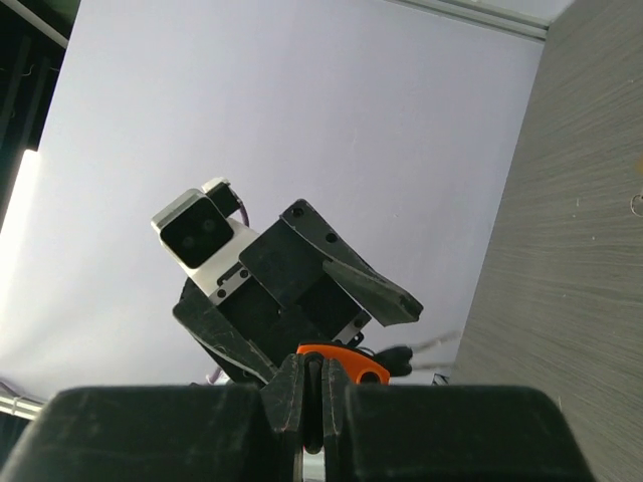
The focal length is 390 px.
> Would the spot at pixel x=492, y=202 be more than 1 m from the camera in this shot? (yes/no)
no
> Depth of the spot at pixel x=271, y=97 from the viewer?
Its depth is about 0.708 m.
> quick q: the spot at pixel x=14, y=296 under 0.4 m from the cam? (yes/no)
no
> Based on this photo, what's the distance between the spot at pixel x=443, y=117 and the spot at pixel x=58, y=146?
Around 0.698 m.
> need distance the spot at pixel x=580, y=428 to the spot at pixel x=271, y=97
Around 0.644 m.
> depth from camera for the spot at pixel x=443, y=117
Around 0.714 m.
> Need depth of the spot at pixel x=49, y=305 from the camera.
Around 0.714 m.
